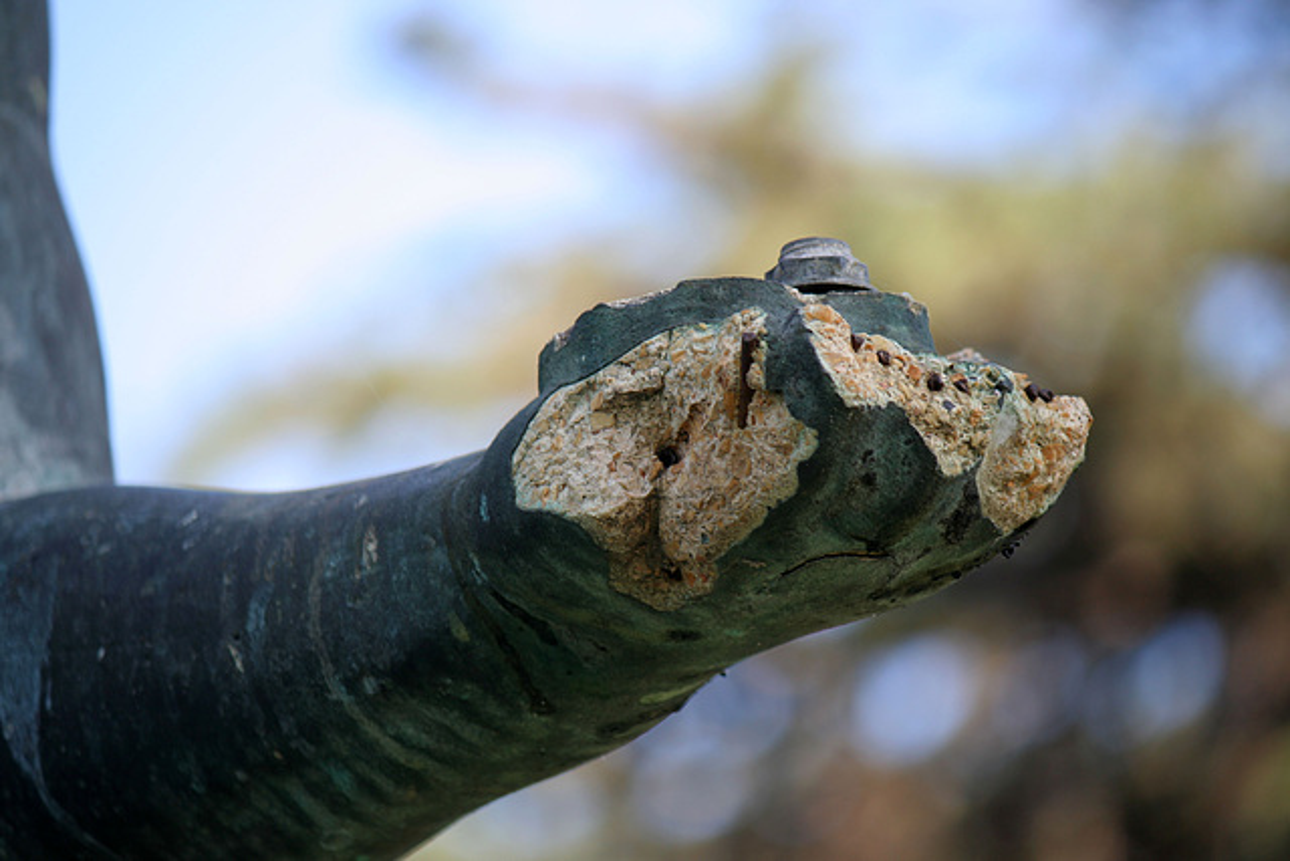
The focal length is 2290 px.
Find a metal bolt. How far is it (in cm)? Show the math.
Pixel: (819, 267)
Opposite edges: (779, 263), (867, 273)
Size in the image = √((867 - 779)² + (273 - 263)²) = 89 px
True size ≈ 2.3 cm
Distance from the camera = focal length · true size / size in the image = 2290 · 2.3 / 89 = 59.2 cm
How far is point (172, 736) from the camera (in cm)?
68.7
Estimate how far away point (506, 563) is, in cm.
59.1
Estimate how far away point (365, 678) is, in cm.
65.0
